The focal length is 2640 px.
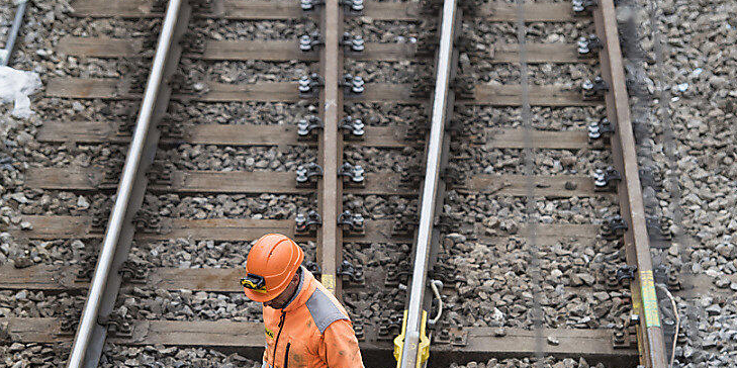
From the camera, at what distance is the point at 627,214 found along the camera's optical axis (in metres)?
17.1

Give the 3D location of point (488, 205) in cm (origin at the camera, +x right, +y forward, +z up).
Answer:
(80, 1757, -14)

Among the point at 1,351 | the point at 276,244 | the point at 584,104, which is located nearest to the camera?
the point at 276,244

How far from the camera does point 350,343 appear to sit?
1196 centimetres

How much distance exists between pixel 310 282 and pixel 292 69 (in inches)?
301

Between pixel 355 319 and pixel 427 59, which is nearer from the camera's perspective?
pixel 355 319

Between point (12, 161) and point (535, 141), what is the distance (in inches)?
145

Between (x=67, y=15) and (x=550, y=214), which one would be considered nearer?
(x=550, y=214)

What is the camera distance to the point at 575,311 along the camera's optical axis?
52.7 ft

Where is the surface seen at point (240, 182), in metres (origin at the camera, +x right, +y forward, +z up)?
(-0.87, 17.80, 0.01)

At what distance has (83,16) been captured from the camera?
20971 mm

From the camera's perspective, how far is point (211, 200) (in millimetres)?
17594

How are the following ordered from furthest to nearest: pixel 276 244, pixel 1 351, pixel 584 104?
pixel 584 104 → pixel 1 351 → pixel 276 244

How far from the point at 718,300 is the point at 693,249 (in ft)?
2.47

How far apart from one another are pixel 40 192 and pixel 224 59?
2.27m

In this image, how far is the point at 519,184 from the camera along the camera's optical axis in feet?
58.6

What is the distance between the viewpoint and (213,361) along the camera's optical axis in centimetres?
1560

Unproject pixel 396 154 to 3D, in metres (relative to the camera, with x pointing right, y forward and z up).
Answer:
(0.20, 18.30, 0.21)

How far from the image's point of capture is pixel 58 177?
1817 cm

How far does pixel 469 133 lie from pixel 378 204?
127 centimetres

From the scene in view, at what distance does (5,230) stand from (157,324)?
1986 mm

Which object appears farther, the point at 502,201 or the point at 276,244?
the point at 502,201

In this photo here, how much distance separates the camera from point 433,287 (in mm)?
16169
